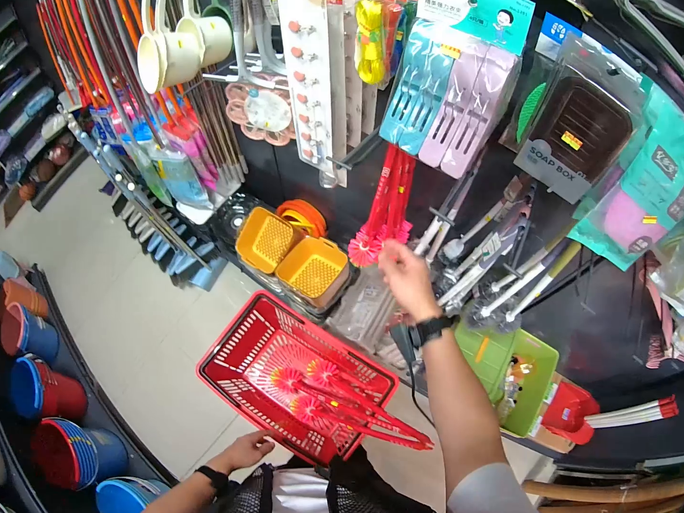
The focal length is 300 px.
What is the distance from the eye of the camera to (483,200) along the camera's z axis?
29.91 inches

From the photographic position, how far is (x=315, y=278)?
120.6 cm

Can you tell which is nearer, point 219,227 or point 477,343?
point 477,343

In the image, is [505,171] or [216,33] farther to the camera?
[505,171]

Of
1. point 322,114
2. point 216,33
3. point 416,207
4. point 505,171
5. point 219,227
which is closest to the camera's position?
point 322,114

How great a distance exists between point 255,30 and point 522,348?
163.7 centimetres

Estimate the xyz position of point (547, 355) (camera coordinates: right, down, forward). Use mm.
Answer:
(969, 484, 1073)

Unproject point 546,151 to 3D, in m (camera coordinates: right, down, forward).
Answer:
(0.222, -0.106, 0.243)

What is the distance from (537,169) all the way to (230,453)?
66.7cm

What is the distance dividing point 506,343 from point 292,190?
46.19 inches

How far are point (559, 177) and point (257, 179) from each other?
56.05 inches

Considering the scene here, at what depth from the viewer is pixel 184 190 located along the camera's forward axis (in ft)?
4.021

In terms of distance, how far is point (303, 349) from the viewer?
98.2 cm

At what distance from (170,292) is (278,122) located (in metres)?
1.396

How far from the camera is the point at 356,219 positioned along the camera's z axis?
1330 millimetres

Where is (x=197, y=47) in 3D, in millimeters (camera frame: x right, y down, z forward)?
(-331, -484, 494)

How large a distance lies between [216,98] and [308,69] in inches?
26.03

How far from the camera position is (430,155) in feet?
0.965

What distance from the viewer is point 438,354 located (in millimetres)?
402

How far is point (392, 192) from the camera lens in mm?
676

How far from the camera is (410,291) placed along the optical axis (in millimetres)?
462

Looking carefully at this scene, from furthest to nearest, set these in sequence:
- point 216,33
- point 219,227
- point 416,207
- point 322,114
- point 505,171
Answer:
point 219,227
point 416,207
point 505,171
point 216,33
point 322,114
